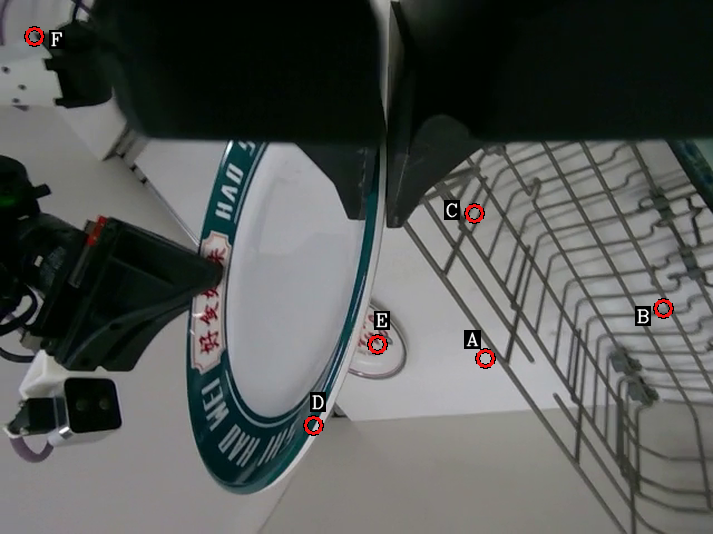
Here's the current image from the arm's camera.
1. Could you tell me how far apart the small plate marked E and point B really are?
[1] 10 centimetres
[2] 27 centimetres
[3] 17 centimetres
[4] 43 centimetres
4
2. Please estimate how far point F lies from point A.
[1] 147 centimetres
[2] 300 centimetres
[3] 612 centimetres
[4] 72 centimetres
4
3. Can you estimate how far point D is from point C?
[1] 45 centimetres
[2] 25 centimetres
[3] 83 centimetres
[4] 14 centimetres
1
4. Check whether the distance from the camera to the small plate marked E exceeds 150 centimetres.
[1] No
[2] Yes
1
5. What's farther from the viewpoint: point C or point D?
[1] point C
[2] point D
1
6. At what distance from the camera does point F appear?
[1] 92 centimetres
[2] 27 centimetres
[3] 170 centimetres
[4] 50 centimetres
4
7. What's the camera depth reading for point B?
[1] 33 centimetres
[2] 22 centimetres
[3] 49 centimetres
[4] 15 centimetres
3
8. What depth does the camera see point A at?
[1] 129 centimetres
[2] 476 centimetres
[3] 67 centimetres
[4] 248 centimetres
3
